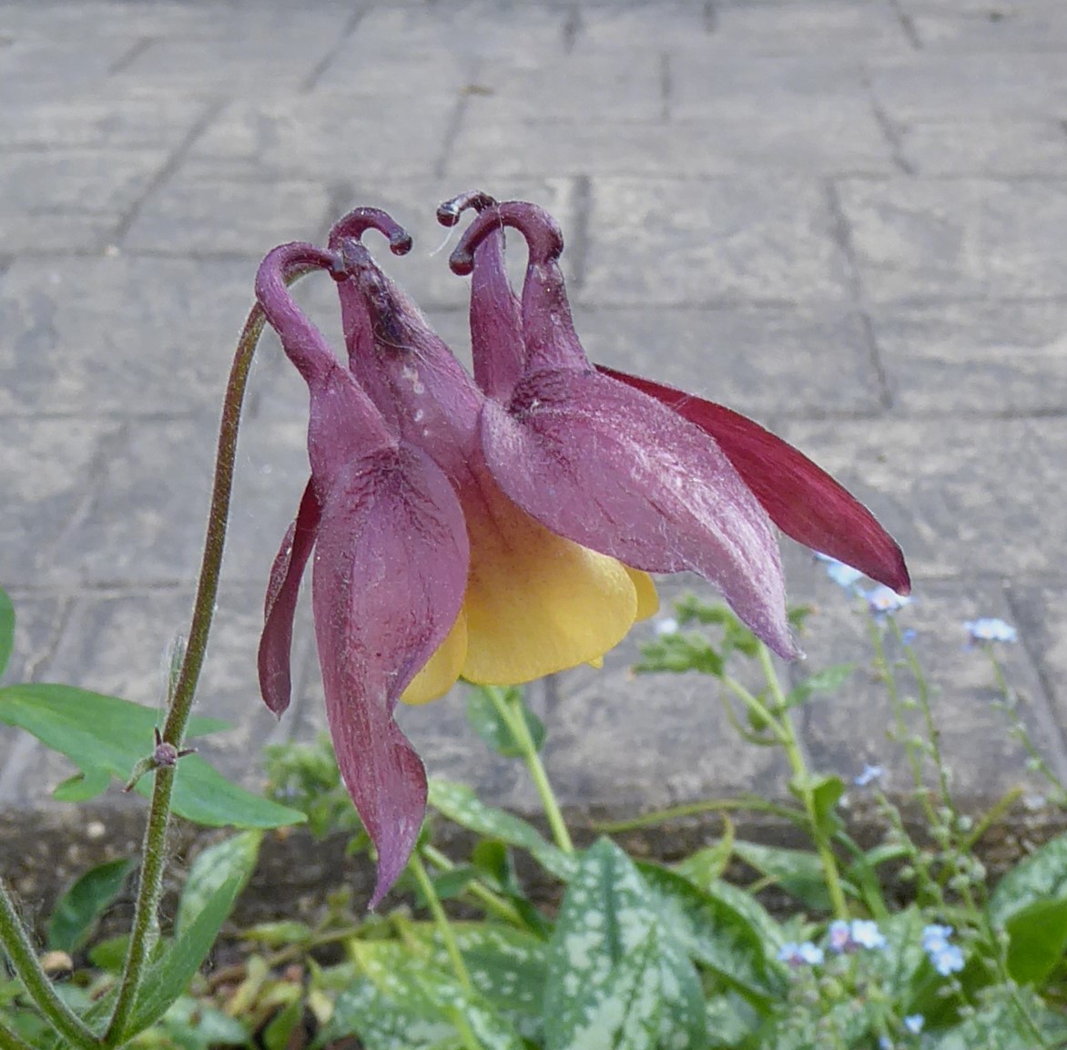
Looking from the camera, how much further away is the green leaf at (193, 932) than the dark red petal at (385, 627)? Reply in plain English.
Seen from the camera, the green leaf at (193, 932) lies further off than the dark red petal at (385, 627) by about 36 millimetres.
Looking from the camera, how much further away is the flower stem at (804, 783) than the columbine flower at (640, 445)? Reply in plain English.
Seen from the camera, the flower stem at (804, 783) lies further off than the columbine flower at (640, 445) by about 115 millimetres.
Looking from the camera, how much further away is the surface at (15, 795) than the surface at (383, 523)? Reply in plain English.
Seen from the camera, the surface at (15, 795) lies further off than the surface at (383, 523) by about 166 millimetres.
